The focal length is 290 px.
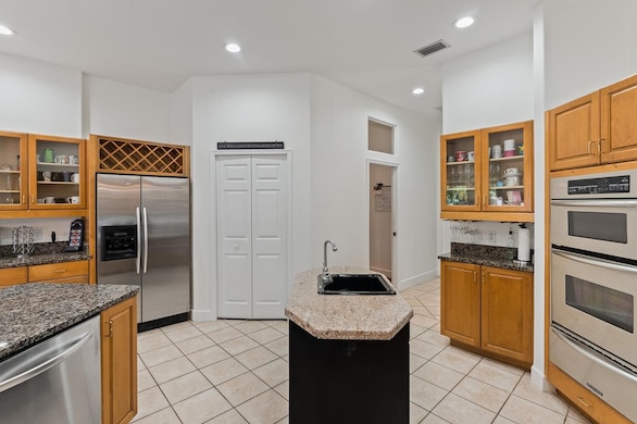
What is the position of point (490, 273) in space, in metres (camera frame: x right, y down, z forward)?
(1.58, 0.56, 2.73)

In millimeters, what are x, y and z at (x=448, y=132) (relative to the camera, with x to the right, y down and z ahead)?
(1461, -904, 3308)

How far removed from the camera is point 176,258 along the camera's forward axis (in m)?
3.67

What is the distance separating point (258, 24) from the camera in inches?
103

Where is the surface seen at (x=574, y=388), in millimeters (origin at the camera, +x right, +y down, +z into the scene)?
(1758, 1212, 2072)

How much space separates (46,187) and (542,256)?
5107mm

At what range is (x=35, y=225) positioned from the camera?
3376 millimetres

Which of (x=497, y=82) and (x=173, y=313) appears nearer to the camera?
(x=497, y=82)

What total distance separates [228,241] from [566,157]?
3.46 metres

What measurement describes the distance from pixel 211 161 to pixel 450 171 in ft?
9.41

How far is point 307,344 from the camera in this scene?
1.63 metres

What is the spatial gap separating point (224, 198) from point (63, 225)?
6.39ft

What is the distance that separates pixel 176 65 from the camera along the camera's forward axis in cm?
343

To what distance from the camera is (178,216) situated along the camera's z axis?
144 inches

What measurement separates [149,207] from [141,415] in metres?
2.20

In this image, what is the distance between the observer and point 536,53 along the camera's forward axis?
7.90 feet

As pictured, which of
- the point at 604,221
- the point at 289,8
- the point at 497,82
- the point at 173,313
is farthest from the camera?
the point at 173,313

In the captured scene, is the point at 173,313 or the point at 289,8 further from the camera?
the point at 173,313

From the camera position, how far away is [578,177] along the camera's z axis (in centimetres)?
204

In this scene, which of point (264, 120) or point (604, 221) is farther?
point (264, 120)

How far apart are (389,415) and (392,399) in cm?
8

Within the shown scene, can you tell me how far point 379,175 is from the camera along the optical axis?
5590 mm

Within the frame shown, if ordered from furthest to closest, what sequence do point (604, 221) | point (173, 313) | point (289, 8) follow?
point (173, 313) > point (289, 8) > point (604, 221)
